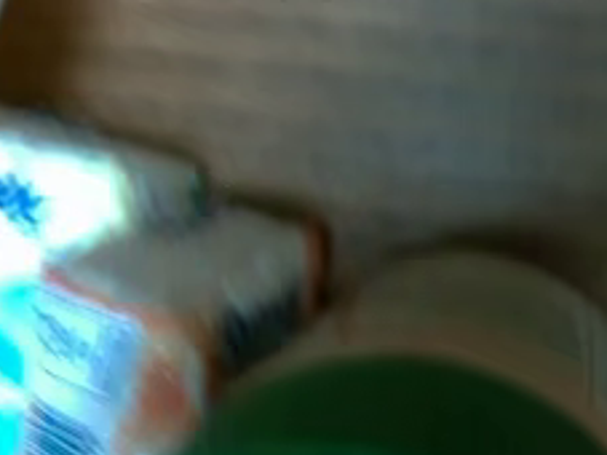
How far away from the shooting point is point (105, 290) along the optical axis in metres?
0.118

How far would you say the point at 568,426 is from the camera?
0.087 meters

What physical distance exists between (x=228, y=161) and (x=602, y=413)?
0.288ft

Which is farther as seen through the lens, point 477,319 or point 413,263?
point 413,263

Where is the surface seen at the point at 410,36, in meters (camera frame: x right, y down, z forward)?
(0.019, -0.033, 0.151)

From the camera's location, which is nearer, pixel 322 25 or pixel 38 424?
pixel 38 424

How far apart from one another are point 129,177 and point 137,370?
0.041 meters

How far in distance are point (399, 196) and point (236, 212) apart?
0.030 meters

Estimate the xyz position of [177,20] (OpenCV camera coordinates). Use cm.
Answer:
(-2.1, -3.6, 16.4)

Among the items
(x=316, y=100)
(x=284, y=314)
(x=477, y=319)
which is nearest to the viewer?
(x=477, y=319)

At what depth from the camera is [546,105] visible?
0.478ft

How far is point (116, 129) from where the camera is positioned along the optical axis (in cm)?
17.2

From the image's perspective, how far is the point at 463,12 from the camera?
148 mm

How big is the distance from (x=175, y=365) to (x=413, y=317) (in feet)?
0.102

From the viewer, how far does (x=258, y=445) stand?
0.261 feet

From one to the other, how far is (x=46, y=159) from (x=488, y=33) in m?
0.074

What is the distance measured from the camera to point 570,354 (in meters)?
0.113

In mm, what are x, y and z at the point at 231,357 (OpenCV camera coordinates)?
(-9, 18, 118)

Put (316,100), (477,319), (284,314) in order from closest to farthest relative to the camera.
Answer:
(477,319)
(284,314)
(316,100)

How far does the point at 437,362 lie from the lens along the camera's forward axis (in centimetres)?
9.0

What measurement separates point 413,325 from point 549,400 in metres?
0.022

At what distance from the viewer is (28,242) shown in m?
0.146

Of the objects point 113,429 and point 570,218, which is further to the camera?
point 570,218
